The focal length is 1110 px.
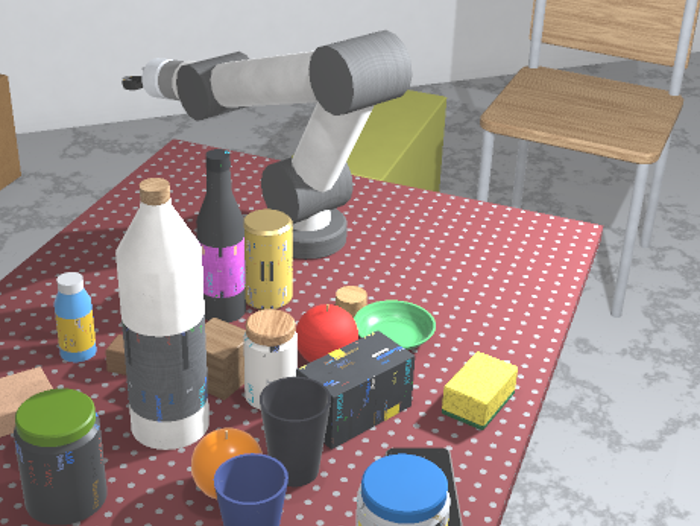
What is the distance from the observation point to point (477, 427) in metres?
1.299

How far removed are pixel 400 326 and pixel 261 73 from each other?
0.415 metres

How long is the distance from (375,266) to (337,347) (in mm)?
266

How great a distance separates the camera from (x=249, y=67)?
161.9cm

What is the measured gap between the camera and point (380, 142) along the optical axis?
2.779 m

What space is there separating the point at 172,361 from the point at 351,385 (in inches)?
7.82

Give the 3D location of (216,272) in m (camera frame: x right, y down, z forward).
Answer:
(-0.170, 0.012, 1.426)

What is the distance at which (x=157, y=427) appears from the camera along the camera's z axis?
1.241 m

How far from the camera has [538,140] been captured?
2.638 m

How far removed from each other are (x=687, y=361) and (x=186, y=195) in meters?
1.425

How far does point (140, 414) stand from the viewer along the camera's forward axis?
4.071 feet

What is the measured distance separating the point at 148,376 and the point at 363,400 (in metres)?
0.241

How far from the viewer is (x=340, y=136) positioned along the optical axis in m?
1.472

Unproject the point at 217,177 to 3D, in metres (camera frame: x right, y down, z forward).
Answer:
(-0.162, -0.105, 1.370)

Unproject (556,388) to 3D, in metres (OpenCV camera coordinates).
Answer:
(0.473, 0.287, 2.541)

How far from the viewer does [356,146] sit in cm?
275.3

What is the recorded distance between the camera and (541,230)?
1700mm
